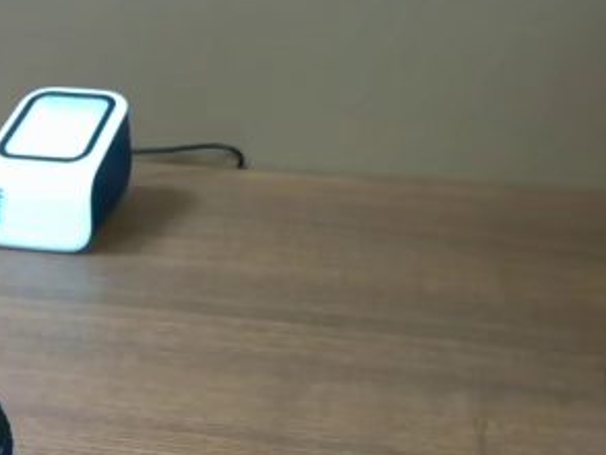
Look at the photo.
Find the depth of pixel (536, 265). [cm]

50.3 centimeters

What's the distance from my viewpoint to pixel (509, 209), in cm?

58.2 centimeters

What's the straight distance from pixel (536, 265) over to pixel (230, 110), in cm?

30.5 centimeters

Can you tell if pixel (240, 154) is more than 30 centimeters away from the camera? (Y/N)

Y

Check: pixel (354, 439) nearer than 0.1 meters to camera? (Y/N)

N

